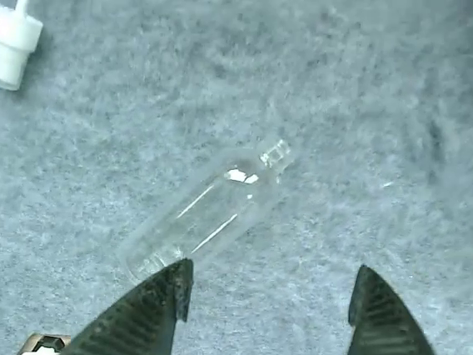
what length is the bottle seen at 229,196 13.2 cm or so.
For my lab report, what is the width of the bottle seen at 229,196? Somewhere near 4.3 cm.
Could you estimate how far the bottle seen at 229,196 is from the camera? The depth is 22.3 cm.
